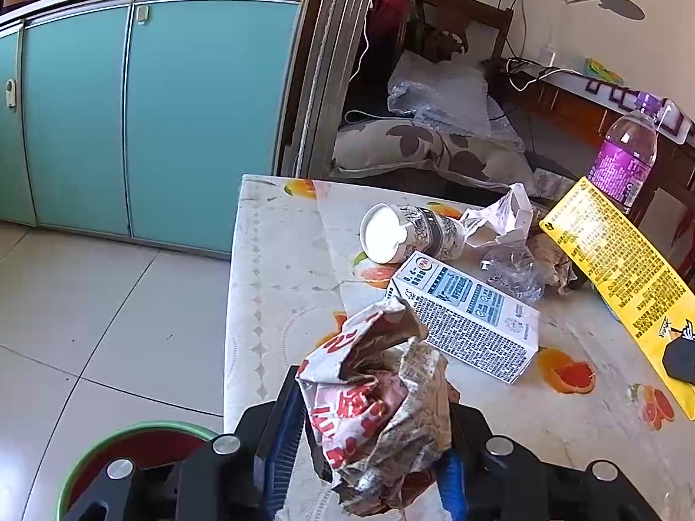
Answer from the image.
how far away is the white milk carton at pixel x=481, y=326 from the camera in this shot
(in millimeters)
Close to 226 millimeters.
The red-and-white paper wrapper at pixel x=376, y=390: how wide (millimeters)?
Looks like 35 millimeters.
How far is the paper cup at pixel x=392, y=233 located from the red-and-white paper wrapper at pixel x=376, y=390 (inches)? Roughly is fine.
Around 9 inches, point to point.
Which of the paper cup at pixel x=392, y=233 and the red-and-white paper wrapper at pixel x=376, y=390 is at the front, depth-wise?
It's the red-and-white paper wrapper.
